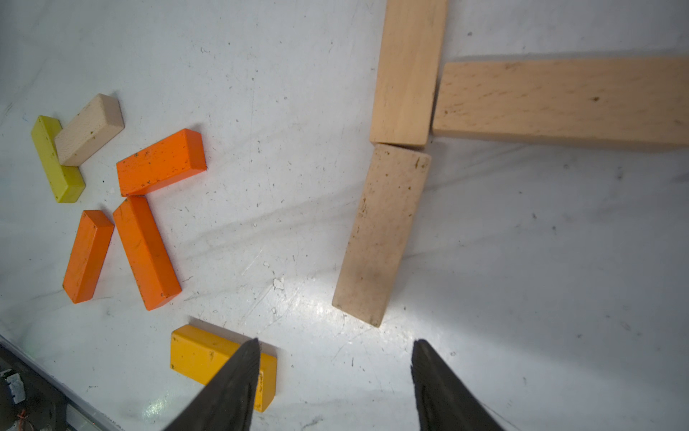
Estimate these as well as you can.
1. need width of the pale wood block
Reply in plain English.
roughly 30mm
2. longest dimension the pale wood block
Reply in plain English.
Looks like 89mm.
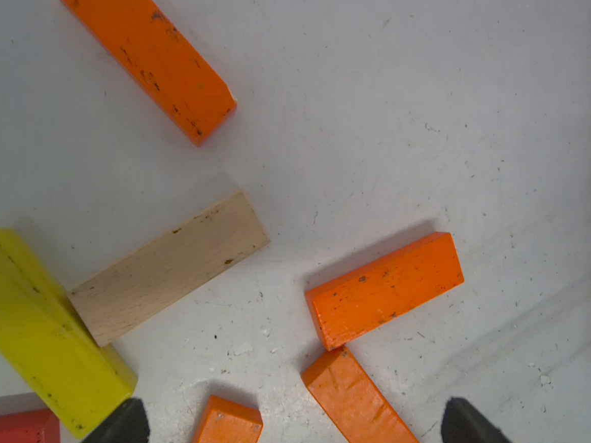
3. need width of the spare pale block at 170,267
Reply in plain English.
roughly 28mm
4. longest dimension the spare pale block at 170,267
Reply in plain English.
Looks like 88mm.
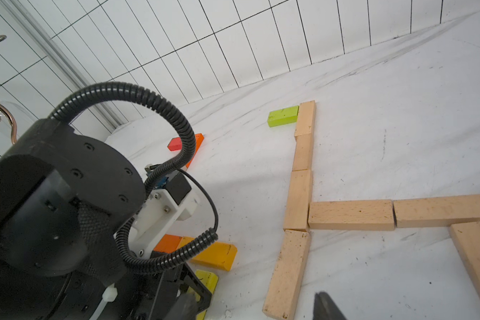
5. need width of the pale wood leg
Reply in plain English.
roughly 32mm
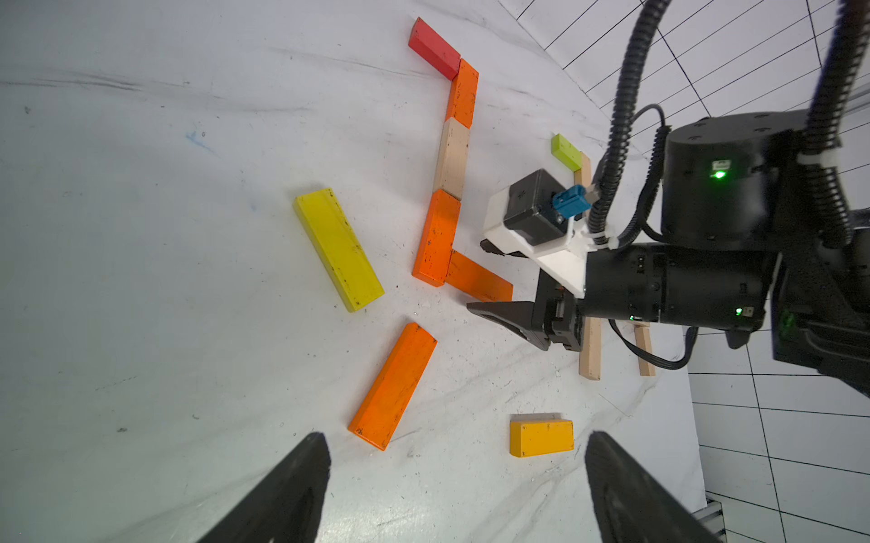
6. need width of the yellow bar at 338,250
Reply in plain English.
roughly 30mm
